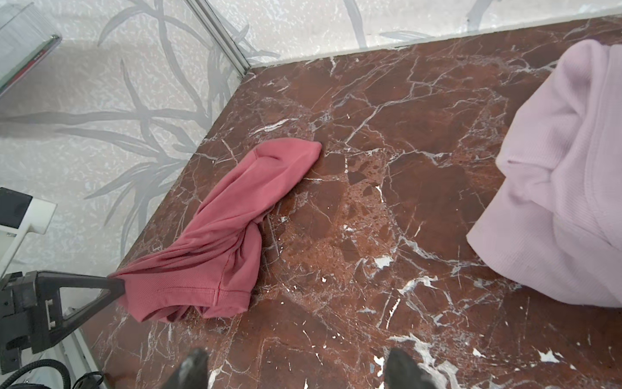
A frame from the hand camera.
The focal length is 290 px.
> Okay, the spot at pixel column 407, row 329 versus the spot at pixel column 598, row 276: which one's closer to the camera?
the spot at pixel column 598, row 276
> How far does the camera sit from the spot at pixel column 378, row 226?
about 38.0 centimetres
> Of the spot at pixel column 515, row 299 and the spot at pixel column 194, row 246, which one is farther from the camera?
the spot at pixel column 194, row 246
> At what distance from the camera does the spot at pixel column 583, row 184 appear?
about 22.3 centimetres
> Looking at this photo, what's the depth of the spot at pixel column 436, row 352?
about 28.6 centimetres
